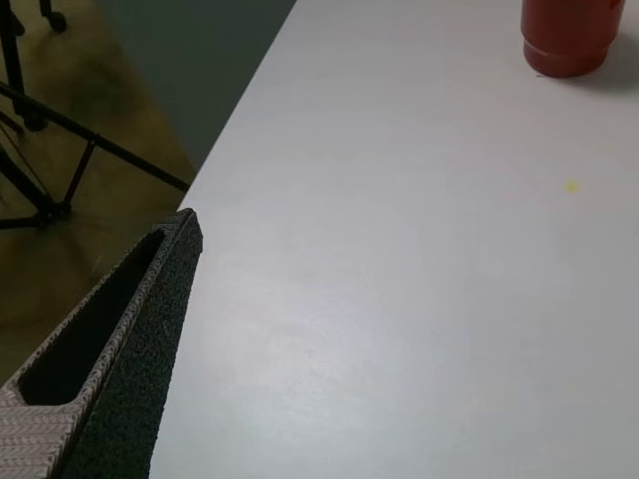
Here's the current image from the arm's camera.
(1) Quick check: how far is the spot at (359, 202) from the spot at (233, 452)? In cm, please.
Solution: ~19.2 cm.
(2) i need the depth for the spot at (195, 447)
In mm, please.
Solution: ~354 mm.
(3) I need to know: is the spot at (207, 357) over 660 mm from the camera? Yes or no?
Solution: No.
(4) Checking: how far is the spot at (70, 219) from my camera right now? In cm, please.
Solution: ~163.8 cm.
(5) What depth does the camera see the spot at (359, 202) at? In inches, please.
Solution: ~16.9 in.
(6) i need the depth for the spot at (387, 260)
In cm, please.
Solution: ~39.5 cm.
